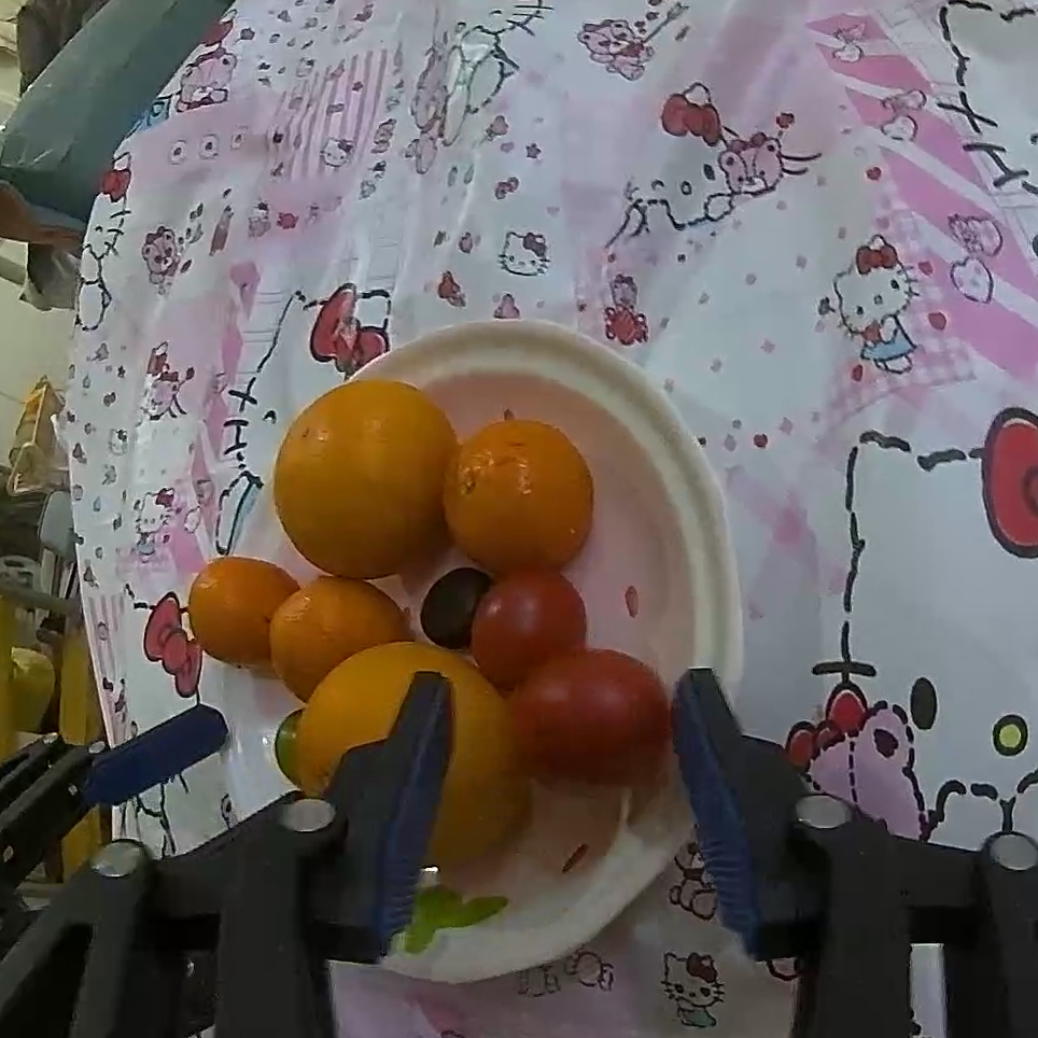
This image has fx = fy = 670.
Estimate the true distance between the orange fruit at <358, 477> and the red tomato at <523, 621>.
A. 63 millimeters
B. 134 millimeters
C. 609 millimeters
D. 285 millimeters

A. 63 millimeters

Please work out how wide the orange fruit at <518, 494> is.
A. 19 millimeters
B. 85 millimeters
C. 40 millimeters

C. 40 millimeters

